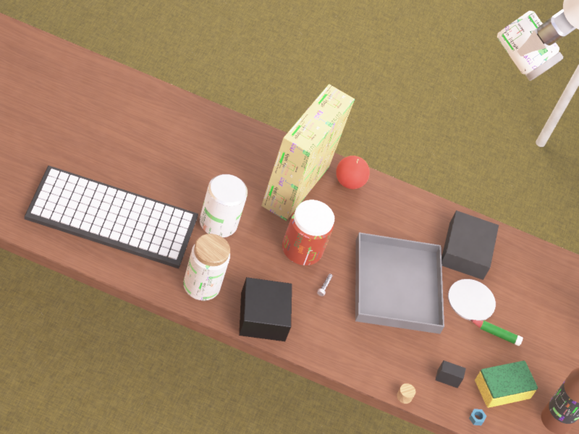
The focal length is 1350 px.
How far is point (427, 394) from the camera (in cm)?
245.8
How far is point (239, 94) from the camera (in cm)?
377.8
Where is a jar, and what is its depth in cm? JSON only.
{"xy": [308, 232], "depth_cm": 249.0}
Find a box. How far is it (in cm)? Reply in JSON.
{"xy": [307, 152], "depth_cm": 246.5}
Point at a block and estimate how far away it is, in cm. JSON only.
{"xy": [450, 374], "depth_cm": 245.1}
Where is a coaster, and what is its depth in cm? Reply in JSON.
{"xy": [471, 299], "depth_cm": 260.4}
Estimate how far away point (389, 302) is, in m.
2.559
